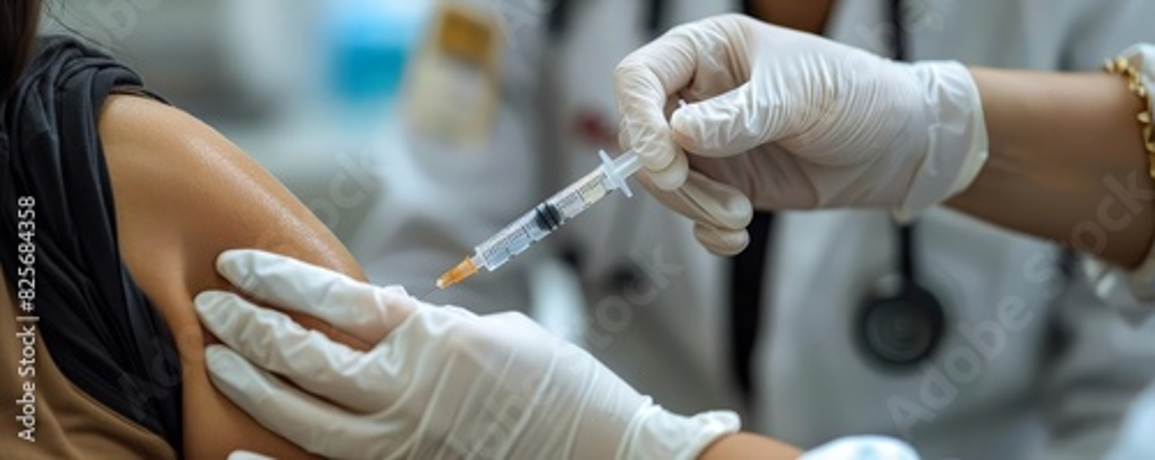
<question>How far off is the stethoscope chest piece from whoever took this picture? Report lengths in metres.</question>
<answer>1.149 metres</answer>
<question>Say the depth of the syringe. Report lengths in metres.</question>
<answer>0.883 metres</answer>
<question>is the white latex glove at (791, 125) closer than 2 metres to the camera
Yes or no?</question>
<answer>yes</answer>
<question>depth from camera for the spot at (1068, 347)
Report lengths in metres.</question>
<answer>1.199 metres</answer>
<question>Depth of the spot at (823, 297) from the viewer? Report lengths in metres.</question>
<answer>1.164 metres</answer>
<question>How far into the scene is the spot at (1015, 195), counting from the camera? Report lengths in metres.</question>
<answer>1.045 metres</answer>
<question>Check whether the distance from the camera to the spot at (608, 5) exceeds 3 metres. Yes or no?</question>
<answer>no</answer>
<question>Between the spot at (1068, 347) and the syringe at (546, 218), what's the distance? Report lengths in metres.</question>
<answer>0.431 metres</answer>
